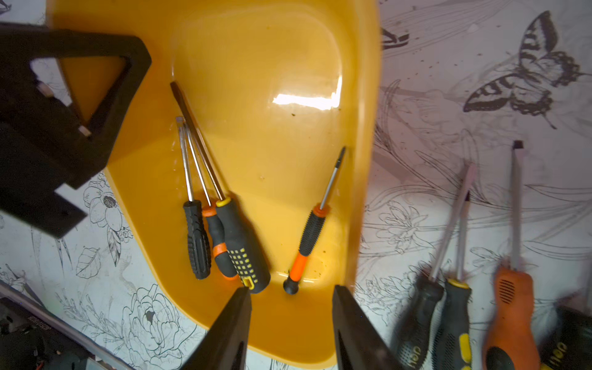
Q: In the photo, does the long-shaft screwdriver at (410, 342) appear to the left of the hand? Return JSON.
A: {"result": false}
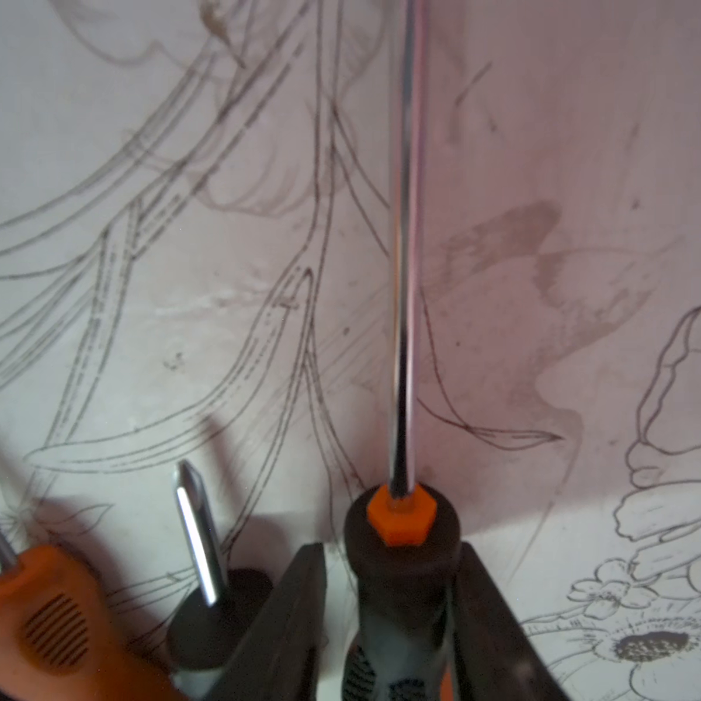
Q: In the photo, does the screwdriver at (45, 641) appear to the left of the hand? Return JSON.
A: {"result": true}
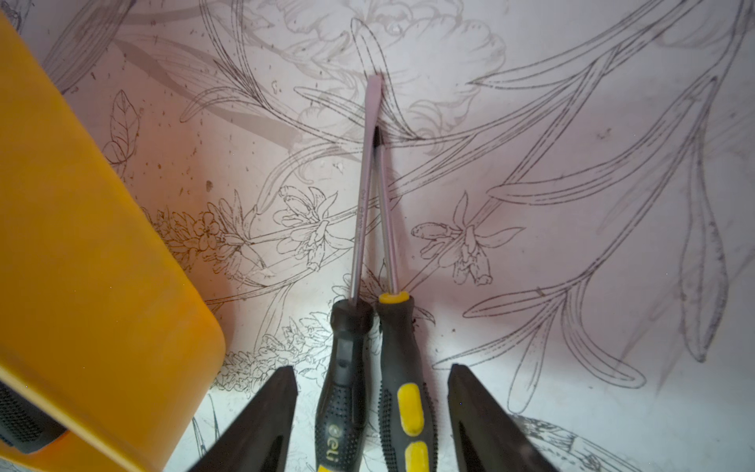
Q: In the photo, does the long-shafted screwdriver at (407, 418) appear to the left of the hand? Return JSON.
A: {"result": false}
